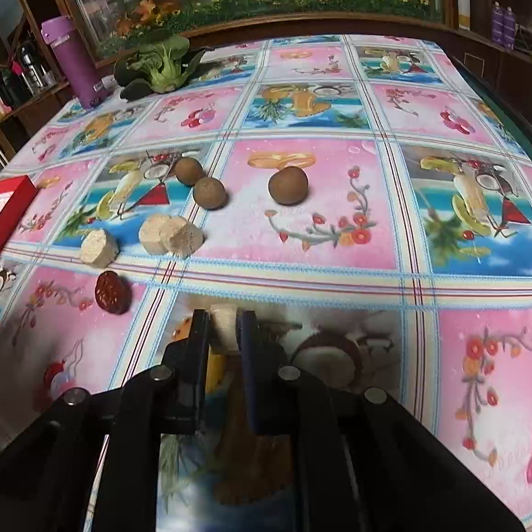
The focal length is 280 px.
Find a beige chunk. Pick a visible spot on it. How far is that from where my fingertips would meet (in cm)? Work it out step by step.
Where the fingertips would meet: pixel (226, 322), depth ~ 12.9 cm
Beige chunk: pixel (182, 238), depth ~ 16.2 cm
Ahead = object depth - fingertip depth = 16.2 - 12.9 = 3.3 cm
Right of the fingertips ~ -2.5 cm
Down from the fingertips ~ -4.0 cm
Straight-line distance = sqrt(ahead**2 + right**2 + down**2) = sqrt(3.3**2 + (-2.5)**2 + (-4.0)**2) = 5.8 cm
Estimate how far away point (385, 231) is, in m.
0.147
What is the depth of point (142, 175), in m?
0.244
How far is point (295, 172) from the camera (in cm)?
16.6
